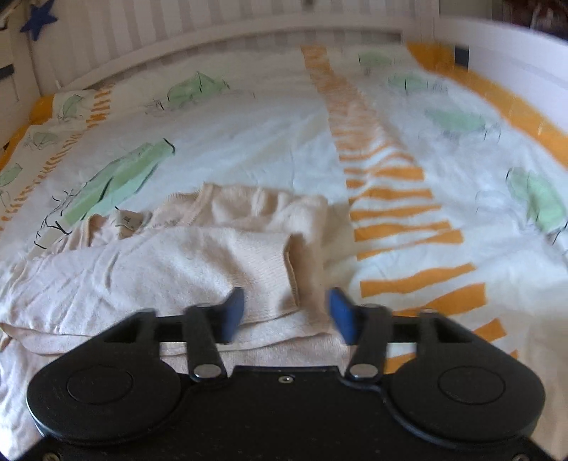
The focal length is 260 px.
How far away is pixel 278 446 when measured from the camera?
1.42 inches

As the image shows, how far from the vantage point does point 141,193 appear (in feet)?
1.03

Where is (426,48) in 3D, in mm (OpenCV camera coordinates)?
(511, -675, 701)

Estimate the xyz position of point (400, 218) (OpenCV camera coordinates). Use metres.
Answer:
(0.101, -0.012, 0.222)

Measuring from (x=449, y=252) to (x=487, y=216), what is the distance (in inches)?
2.93

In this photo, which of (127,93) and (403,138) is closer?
(403,138)

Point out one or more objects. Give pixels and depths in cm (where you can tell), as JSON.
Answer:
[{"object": "bed cover", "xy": [248, 141], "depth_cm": 37.4}, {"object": "white slatted bed rail", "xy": [220, 28], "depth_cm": 75.5}, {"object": "white side board", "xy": [514, 57]}, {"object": "small cream knitted sweater", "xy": [199, 255], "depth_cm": 20.3}, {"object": "blue star", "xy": [37, 19]}]

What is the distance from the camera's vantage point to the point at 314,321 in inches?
6.00

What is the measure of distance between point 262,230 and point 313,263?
0.06m

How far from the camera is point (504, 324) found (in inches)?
5.06

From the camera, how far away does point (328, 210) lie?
0.800 ft

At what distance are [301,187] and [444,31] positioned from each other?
95.7cm

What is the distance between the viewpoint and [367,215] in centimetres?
22.9

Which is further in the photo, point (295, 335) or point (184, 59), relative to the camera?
point (184, 59)

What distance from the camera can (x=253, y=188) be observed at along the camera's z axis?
10.82 inches

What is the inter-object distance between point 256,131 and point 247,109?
138 millimetres

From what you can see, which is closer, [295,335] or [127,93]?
[295,335]

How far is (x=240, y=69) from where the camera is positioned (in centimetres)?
77.3
